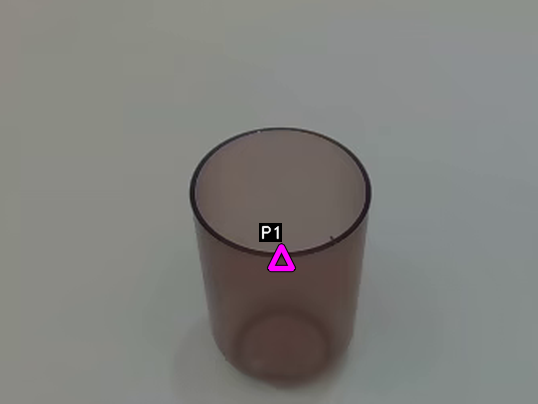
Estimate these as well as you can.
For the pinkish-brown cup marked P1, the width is 60 mm.
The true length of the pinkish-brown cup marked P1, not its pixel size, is 107 mm.
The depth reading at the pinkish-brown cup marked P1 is 333 mm.
